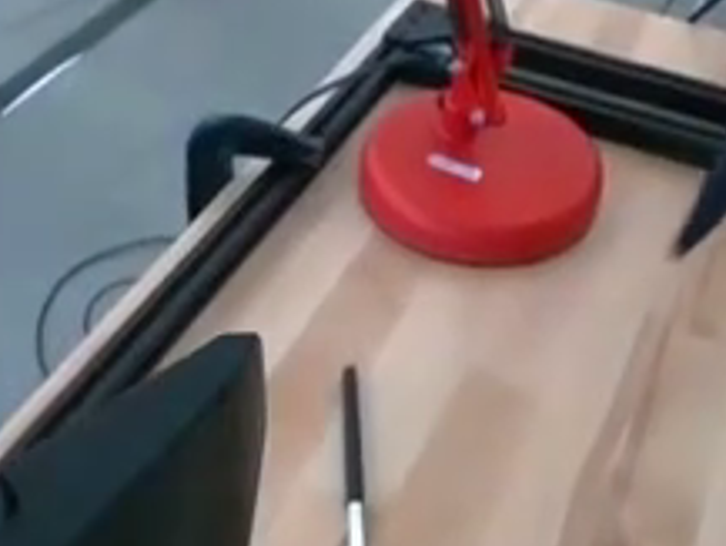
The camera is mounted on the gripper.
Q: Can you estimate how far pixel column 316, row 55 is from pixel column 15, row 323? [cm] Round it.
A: The actual distance between pixel column 15, row 323 and pixel column 316, row 55 is close to 90 cm.
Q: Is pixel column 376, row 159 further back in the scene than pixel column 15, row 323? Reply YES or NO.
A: NO.
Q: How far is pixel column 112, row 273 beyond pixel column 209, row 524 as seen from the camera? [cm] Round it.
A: The distance from the camera to pixel column 112, row 273 minus the distance to pixel column 209, row 524 comes out to 171 cm.
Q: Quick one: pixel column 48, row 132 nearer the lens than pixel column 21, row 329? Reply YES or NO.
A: NO.
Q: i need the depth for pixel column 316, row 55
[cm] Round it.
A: Pixel column 316, row 55 lies at roughly 229 cm from the camera.
